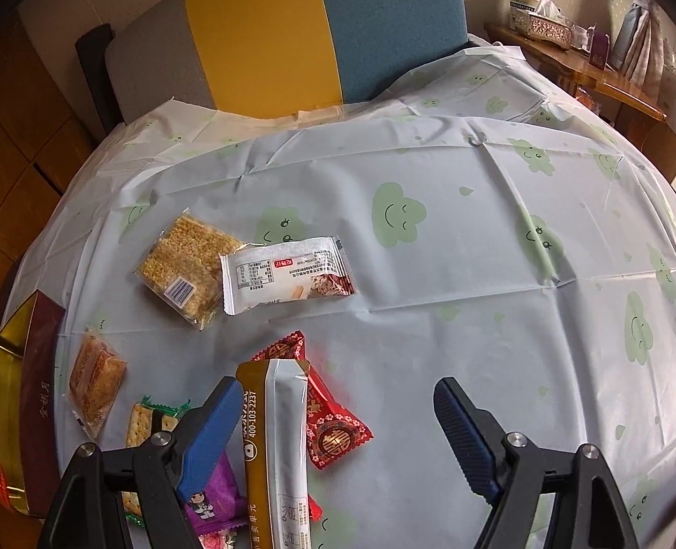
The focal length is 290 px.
> Along the viewing direction, how far away is the spot at pixel 244,319 in inches? No need to be exact.
About 8 inches
> Order the spot at pixel 293,183 and the spot at pixel 351,480 by distance to the camera: which is closest?
The spot at pixel 351,480
> As seen in the photo, which lies farther from the camera: the spot at pixel 358,422 or the spot at pixel 552,225?
The spot at pixel 552,225
> What's the distance to the spot at pixel 135,506 from the camera position in inches? No need to be exact.
About 4 inches
